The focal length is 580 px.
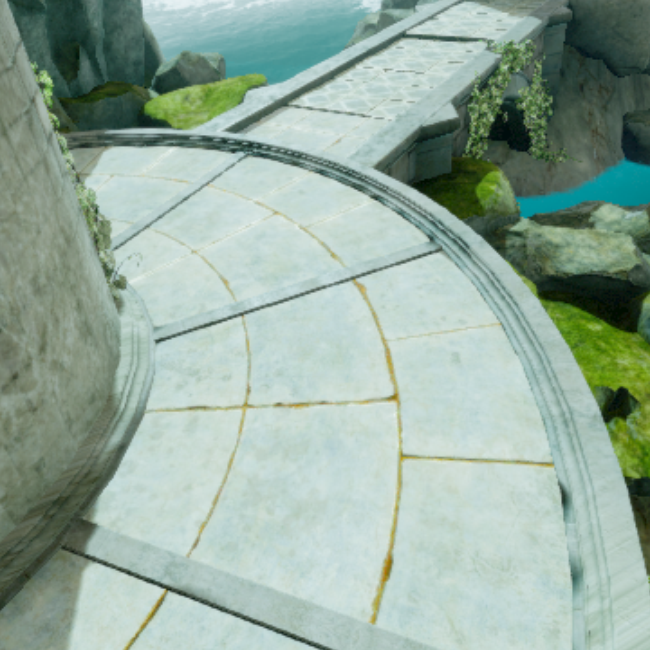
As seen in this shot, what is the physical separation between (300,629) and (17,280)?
3.12 metres

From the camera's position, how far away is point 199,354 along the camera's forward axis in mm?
6268

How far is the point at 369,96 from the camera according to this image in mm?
12326

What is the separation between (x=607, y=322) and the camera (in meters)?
10.1

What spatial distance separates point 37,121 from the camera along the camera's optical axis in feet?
14.9

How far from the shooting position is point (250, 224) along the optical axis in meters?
8.29

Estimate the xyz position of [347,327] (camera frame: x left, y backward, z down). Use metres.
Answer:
(-0.25, -6.40, -0.01)

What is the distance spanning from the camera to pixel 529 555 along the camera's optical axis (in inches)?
172

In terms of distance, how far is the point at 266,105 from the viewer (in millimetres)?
11814

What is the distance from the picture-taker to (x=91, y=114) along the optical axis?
1257 cm

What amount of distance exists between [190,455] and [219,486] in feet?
1.46

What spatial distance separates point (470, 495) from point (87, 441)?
3285 mm

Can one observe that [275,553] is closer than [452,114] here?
Yes

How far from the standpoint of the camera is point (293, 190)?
9009 millimetres

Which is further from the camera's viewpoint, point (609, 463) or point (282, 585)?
point (609, 463)

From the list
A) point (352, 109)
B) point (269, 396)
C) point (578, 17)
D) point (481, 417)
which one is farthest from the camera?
point (578, 17)

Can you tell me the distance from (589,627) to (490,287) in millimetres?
3548

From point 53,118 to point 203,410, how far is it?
3591 millimetres

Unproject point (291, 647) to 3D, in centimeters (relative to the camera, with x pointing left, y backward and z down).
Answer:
(22, -407, 206)

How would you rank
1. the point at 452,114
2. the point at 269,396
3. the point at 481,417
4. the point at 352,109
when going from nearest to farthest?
the point at 481,417
the point at 269,396
the point at 452,114
the point at 352,109

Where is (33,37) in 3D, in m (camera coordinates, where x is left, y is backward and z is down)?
(6.01, -11.21, -5.95)

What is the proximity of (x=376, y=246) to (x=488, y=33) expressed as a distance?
11.2 meters
